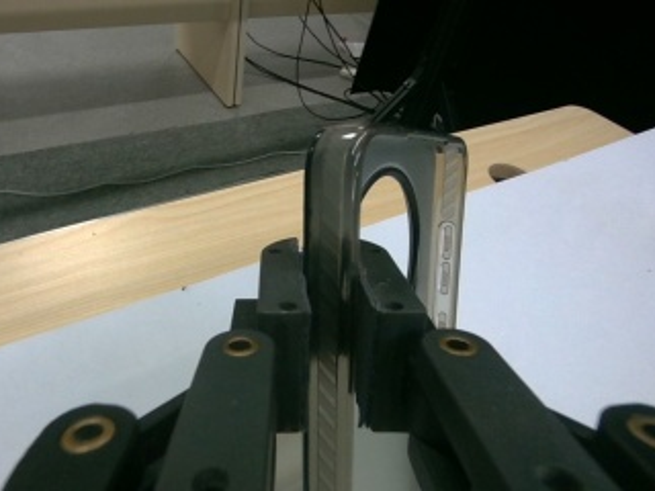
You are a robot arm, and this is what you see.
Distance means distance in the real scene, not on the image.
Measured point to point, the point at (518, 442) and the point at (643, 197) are 0.48 m apart.
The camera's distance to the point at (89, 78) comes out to 1.64 m.
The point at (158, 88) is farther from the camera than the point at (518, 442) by 1.62 m.
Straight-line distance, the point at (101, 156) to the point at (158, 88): 0.47 m.
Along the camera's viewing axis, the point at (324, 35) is 1.84 m out.
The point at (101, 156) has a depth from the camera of 1.34 m.
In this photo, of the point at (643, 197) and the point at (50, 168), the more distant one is the point at (50, 168).
